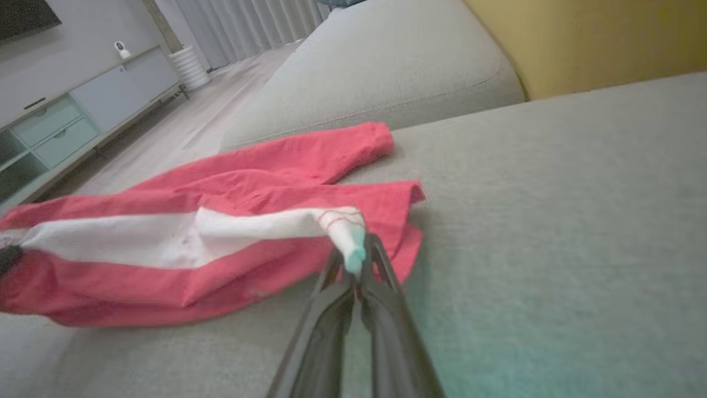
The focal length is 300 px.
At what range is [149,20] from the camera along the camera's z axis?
3.04 meters

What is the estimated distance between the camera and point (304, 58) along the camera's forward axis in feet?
2.64

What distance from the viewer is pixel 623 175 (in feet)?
0.56

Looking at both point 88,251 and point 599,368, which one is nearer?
point 599,368

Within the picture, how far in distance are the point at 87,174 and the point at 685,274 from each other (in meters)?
2.87

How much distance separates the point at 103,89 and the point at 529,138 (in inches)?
112.60

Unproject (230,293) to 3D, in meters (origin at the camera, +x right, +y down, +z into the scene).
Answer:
(-0.073, 0.056, 0.175)

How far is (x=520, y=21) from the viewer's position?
1.518ft

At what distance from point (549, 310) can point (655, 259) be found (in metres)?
0.06

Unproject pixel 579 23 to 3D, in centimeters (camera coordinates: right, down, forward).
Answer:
(25.6, -19.9, 34.3)

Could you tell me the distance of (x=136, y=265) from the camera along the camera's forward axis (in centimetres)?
18.7

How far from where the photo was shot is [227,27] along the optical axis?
3.61m

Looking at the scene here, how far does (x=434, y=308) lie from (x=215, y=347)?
0.409 ft

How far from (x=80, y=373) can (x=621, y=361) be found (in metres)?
0.30

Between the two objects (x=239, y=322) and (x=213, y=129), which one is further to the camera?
(x=213, y=129)

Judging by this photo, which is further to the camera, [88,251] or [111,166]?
[111,166]

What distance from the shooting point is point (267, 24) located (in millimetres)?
3523

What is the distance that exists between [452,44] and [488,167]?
43.5cm

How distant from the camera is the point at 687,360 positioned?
9.8 cm

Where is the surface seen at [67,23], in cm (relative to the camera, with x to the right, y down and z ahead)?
(-221.4, -136.3, 231.9)

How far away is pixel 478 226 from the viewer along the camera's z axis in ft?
0.57

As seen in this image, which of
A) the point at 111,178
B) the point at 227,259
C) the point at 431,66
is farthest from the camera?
the point at 111,178

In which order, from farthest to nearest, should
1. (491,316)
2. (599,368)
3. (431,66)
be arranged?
(431,66), (491,316), (599,368)
